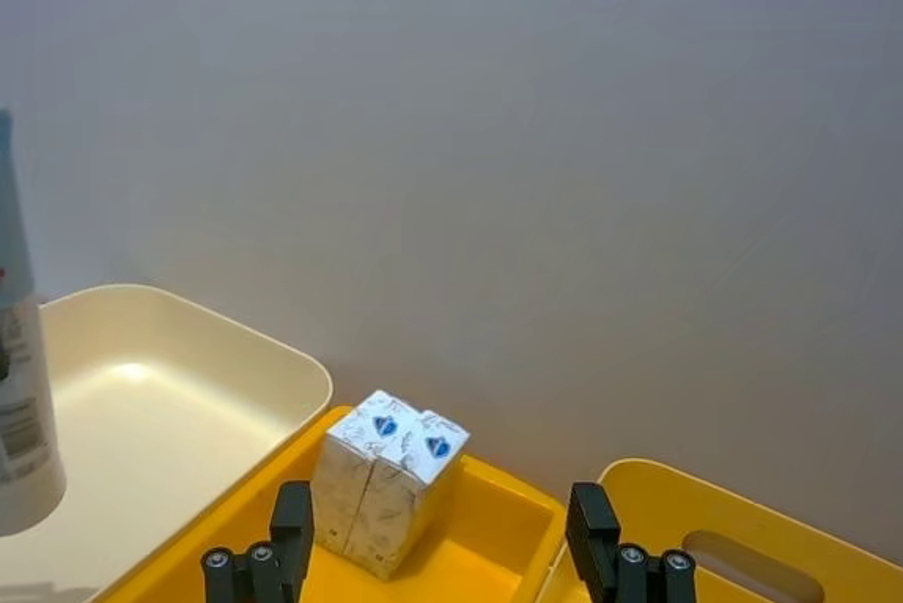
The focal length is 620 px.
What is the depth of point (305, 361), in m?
0.48
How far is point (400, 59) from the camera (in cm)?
34.9
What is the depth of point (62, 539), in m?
0.40
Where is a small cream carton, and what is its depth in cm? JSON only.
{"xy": [406, 488], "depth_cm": 36.2}
